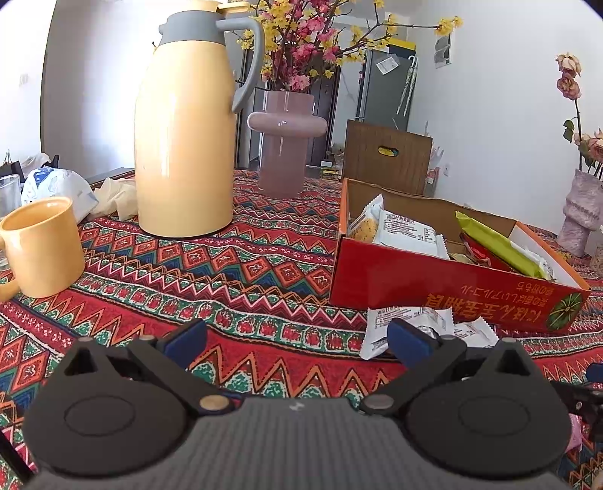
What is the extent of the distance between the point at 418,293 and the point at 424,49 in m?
3.037

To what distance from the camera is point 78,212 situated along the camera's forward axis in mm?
314

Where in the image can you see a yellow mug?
(42, 245)

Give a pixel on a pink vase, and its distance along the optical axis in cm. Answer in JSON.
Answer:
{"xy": [285, 147], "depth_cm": 48.6}

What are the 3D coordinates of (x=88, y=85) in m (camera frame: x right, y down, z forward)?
(-2.469, -1.956, 2.187)

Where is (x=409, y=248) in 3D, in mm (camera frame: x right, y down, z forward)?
(97, -3, 234)

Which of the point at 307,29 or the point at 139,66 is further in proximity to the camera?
the point at 139,66

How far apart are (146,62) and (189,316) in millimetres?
3171

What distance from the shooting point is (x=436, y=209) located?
409 mm

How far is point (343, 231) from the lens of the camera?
8.88 inches

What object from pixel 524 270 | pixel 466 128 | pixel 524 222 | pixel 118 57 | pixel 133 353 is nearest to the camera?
pixel 133 353

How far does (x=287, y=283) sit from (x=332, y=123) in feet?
15.241

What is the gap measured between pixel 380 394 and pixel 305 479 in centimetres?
3.2

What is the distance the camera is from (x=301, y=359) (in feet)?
0.638

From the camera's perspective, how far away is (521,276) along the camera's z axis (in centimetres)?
20.0

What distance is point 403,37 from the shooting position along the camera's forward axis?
8.775ft

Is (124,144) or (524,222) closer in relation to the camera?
(524,222)

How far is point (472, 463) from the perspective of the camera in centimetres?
3.4

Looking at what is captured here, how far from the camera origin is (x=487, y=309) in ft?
0.740

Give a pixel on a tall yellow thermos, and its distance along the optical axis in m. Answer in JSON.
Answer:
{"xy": [185, 128], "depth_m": 0.278}

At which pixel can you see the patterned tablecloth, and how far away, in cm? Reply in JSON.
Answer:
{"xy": [226, 271], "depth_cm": 27.4}
